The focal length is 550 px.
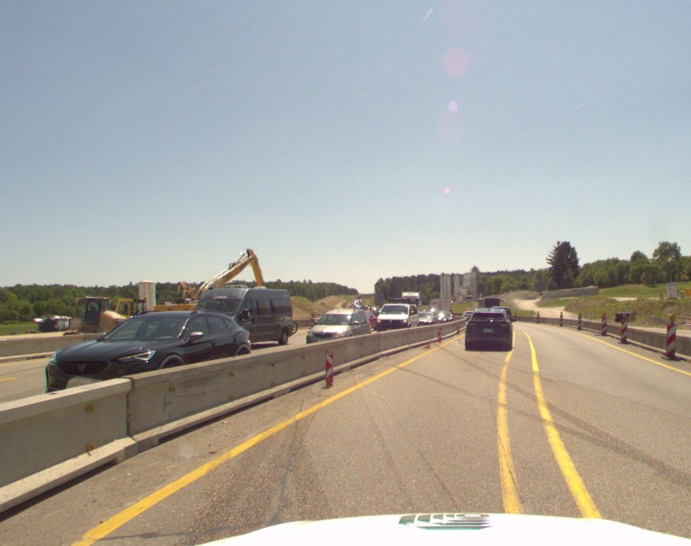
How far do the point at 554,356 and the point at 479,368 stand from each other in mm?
4771

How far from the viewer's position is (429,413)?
26.0 feet

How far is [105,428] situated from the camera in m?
5.93

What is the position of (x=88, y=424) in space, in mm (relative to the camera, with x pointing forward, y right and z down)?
(5661, -2371, 1433)

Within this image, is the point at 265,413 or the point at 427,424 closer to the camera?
the point at 427,424

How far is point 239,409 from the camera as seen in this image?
28.6ft

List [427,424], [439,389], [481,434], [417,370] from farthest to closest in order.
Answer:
[417,370] > [439,389] > [427,424] > [481,434]

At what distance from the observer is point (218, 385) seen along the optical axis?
8.16m

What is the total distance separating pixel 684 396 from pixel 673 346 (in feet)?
30.4

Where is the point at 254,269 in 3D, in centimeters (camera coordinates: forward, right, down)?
(5474, -807, -18)

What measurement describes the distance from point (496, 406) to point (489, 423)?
136 cm

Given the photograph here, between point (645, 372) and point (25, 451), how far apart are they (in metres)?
12.7

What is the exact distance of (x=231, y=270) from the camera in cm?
5036

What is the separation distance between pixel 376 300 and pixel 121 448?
72713 millimetres

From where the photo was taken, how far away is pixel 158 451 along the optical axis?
6258mm

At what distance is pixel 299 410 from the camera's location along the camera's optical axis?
336 inches

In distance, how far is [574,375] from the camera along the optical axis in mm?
11918

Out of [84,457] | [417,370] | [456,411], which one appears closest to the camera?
[84,457]

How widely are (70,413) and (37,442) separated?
44 centimetres

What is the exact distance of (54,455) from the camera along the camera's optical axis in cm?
519

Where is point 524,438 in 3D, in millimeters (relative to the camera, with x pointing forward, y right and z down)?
(6133, 2105, 1906)

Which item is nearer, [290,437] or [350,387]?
[290,437]

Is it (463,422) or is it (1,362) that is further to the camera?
(1,362)
